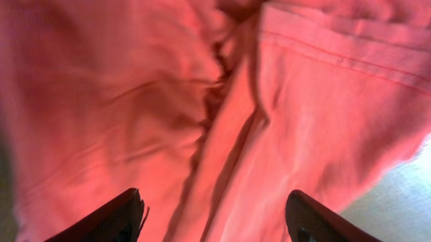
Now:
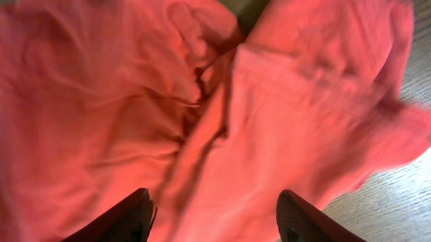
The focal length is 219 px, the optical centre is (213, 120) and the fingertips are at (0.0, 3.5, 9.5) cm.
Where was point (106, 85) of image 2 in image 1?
[119, 70]
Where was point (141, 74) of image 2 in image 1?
[154, 57]
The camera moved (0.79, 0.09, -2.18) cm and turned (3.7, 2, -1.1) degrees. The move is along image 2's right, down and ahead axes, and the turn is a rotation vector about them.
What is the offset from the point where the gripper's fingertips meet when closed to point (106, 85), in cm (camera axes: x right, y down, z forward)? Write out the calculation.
In image 1: (119, 70)
Lens distortion: small
With the camera's turn undone = (119, 70) rotated by (-3.7, -2, 1.1) degrees = (112, 82)
Disparity in x = 112 - 106 = 6 px, too small to triangulate
Depth by eye ~ 20.5 cm
Right of the camera = (x - centre x) * depth / focal length = (106 - 213) * 20.5 / 219 = -10.0 cm
Down from the camera = (y - centre y) * depth / focal length = (85 - 120) * 20.5 / 219 = -3.3 cm
Offset = (right, down, depth) - fingertips = (-10.0, -3.3, 20.5) - (0.0, 3.5, 9.5) = (-10.0, -6.8, 11.0) cm
Between the fingers? no
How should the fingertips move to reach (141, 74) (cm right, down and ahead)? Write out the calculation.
In image 1: (154, 57)
Lens distortion: small
With the camera's turn undone = (154, 57) rotated by (-3.7, -2, 1.1) degrees = (148, 70)
Disparity in x = 148 - 141 = 7 px, too small to triangulate
Depth by eye ~ 20.3 cm
Right of the camera = (x - centre x) * depth / focal length = (141 - 213) * 20.3 / 219 = -6.7 cm
Down from the camera = (y - centre y) * depth / focal length = (74 - 120) * 20.3 / 219 = -4.3 cm
Offset = (right, down, depth) - fingertips = (-6.7, -4.3, 20.3) - (0.0, 3.5, 9.5) = (-6.7, -7.8, 10.8) cm
Between the fingers? no
